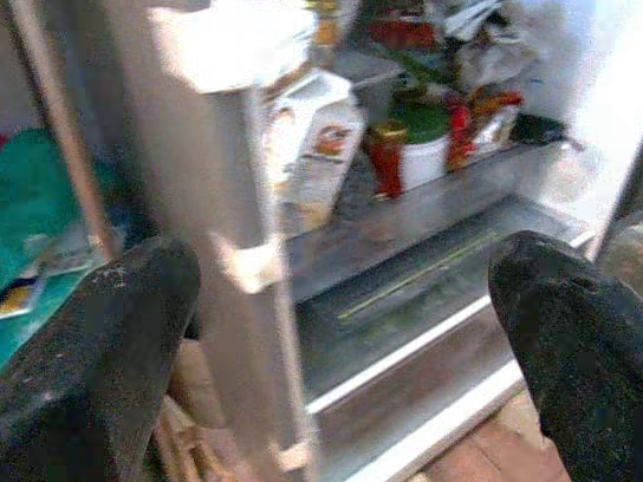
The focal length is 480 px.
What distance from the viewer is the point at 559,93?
0.637 m

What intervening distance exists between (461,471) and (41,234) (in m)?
0.720

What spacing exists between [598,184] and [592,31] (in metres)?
0.196

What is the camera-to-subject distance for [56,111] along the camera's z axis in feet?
1.202

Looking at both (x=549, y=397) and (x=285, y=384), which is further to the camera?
(x=285, y=384)

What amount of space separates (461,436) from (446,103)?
1.897 ft

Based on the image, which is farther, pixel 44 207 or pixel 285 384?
pixel 44 207

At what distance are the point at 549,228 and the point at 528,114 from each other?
6.61 inches

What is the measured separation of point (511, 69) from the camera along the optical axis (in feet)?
2.000

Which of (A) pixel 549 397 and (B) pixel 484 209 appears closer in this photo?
(A) pixel 549 397

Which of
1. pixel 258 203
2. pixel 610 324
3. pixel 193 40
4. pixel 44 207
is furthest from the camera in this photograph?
pixel 44 207

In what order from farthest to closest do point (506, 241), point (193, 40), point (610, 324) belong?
1. point (193, 40)
2. point (506, 241)
3. point (610, 324)

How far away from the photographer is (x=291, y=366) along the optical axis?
1.341ft

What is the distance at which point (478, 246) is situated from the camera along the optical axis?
2.227 feet

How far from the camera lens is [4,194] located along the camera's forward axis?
51.9 centimetres

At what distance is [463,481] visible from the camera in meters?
0.784

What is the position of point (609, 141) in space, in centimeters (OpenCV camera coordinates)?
(36.8, -12.8, 61.2)

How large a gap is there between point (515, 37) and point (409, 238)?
282mm

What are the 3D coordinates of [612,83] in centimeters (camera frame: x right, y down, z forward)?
(35.6, -19.3, 58.4)

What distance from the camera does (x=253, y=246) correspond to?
31.1cm

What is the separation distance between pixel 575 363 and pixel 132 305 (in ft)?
0.220

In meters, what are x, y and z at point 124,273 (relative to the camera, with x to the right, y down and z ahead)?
(-0.032, 0.005, 0.076)

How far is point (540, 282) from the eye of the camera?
82 millimetres
